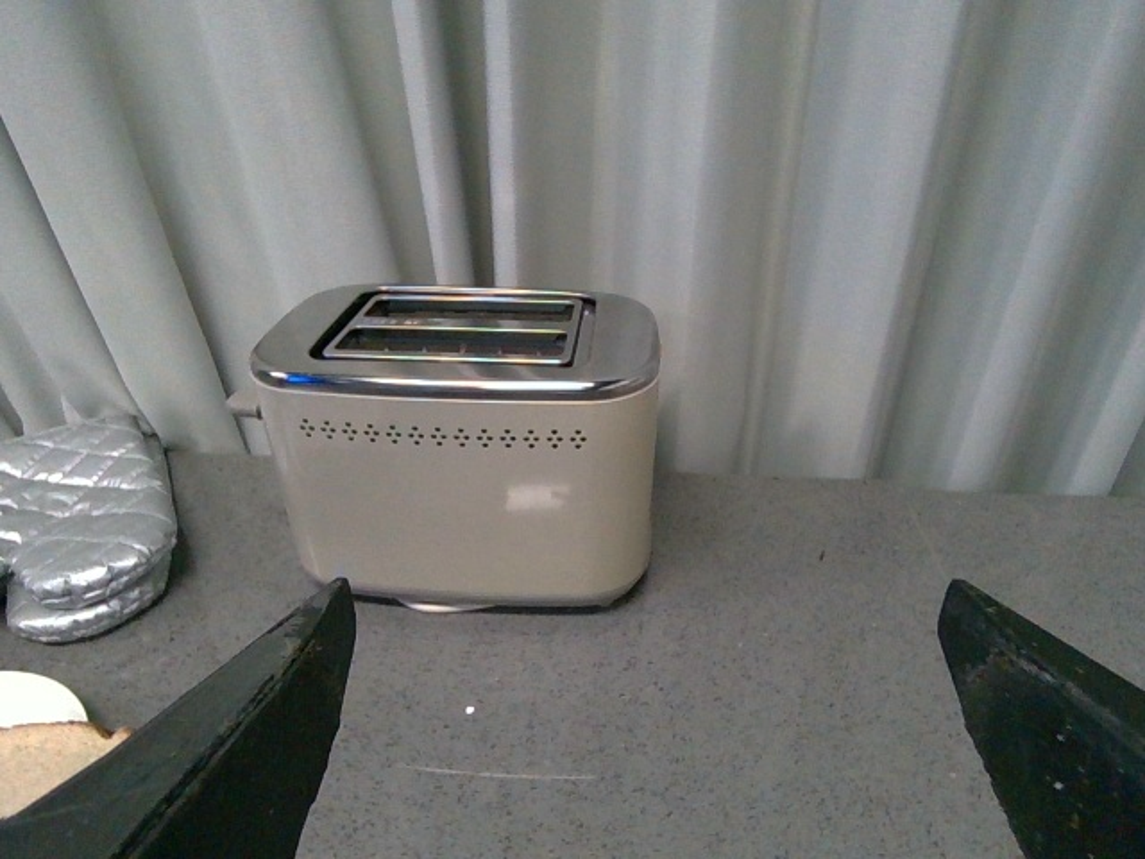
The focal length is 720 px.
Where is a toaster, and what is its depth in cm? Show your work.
Location: (462, 430)
Opposite edges: (271, 447), (653, 447)
Size in pixels = 653 - 271 = 382 px
True size ≈ 23.6 cm
Depth = focal length · true size / size in pixels = 720 · 23.6 / 382 = 44.5 cm
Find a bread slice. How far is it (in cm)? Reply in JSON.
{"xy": [42, 756], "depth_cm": 38.3}
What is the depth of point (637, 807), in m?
0.369
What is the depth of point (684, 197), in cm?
53.7
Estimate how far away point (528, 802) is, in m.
0.373
